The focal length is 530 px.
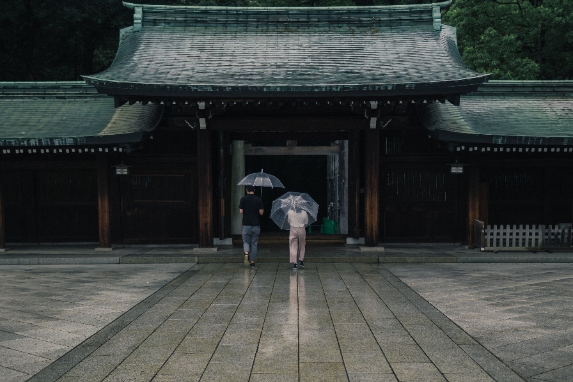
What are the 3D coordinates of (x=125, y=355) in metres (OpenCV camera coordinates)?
(-1.85, 1.89, 6.11)

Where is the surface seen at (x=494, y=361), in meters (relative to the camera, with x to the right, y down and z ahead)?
(2.29, 1.88, 5.89)

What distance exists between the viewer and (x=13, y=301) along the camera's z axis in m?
9.06

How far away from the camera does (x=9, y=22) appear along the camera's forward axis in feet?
86.4

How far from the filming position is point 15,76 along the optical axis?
28.4 meters

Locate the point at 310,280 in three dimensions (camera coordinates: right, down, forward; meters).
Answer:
(0.49, 1.85, 10.97)

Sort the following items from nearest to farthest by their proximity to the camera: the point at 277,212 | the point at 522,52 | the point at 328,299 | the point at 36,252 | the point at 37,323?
1. the point at 37,323
2. the point at 328,299
3. the point at 277,212
4. the point at 36,252
5. the point at 522,52

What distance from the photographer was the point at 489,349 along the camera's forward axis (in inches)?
249

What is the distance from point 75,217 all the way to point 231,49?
7.08m

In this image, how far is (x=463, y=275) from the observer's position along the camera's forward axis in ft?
38.3

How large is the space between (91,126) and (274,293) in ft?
29.7

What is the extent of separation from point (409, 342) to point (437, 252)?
8.22 metres

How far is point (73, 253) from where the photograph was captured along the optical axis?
14.5 meters

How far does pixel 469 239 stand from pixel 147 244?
953 cm

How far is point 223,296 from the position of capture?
9448 mm

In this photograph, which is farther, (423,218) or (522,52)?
(522,52)

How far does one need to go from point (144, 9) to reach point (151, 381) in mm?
14677

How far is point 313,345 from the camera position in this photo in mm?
6426

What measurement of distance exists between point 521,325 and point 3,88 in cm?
1697

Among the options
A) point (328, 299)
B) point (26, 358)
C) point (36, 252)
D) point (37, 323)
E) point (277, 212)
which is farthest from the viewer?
point (36, 252)

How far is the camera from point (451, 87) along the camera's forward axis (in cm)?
1320

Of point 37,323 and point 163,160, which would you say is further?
point 163,160

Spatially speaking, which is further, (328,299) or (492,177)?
(492,177)
